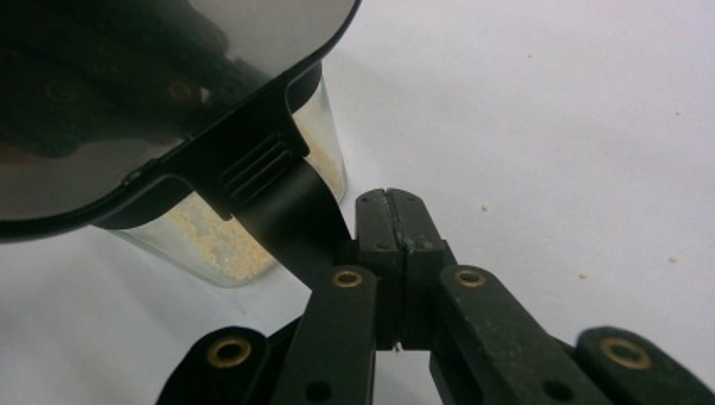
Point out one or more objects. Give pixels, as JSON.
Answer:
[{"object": "small clear jar", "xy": [228, 248]}]

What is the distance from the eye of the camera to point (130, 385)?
0.442ft

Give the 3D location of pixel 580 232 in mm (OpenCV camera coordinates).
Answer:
(84, 11, 137)

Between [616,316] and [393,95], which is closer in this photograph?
[616,316]

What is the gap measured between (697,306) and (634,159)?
58 mm

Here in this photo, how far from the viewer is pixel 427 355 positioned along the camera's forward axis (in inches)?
4.94

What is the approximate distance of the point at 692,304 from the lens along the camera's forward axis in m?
0.121

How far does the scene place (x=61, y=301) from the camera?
15.4 centimetres

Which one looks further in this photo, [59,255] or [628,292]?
[59,255]

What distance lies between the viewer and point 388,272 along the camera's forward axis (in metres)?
0.075

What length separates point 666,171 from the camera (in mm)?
143

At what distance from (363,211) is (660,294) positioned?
11.1 cm

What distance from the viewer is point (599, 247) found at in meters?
0.134

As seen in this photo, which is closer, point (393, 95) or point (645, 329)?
point (645, 329)

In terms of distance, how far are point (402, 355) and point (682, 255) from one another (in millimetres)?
105

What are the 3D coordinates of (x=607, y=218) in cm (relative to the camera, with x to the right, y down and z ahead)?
(9.5, 0.6, 13.8)

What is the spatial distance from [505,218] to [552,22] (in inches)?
4.51

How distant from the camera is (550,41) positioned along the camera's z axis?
0.592ft
